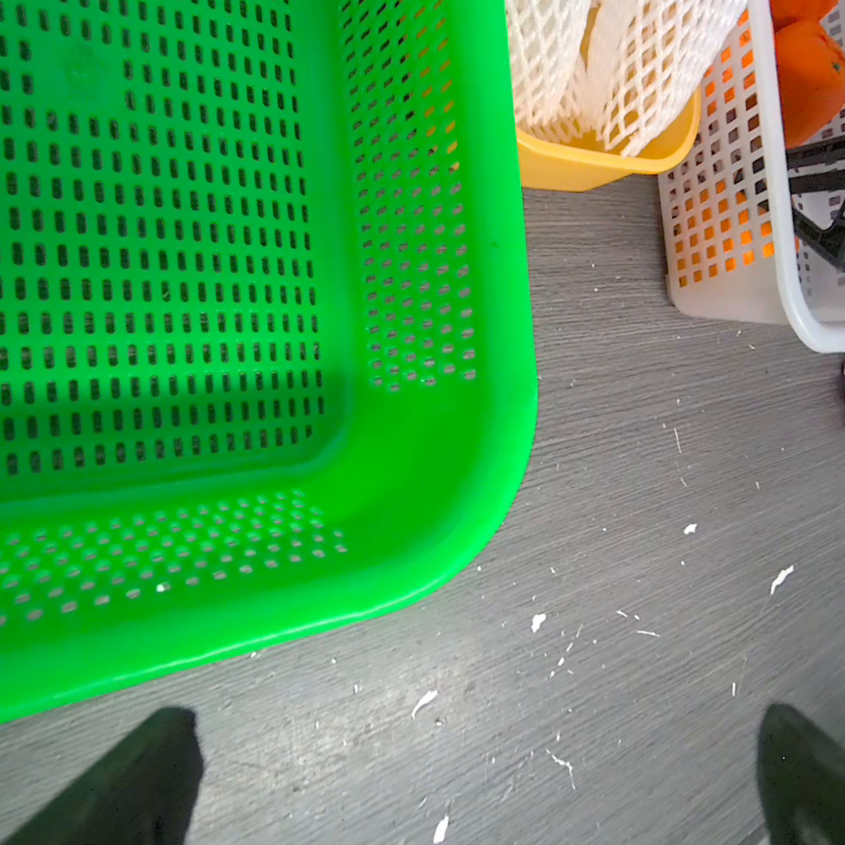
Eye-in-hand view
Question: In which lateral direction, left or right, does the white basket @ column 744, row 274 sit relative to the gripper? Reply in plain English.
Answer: To grasp the white basket @ column 744, row 274, the jaws have to slide right.

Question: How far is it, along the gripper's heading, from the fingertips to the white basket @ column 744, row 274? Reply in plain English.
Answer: The white basket @ column 744, row 274 lies ahead of the gripper tips, along the gripper axis, by 25.6 cm.

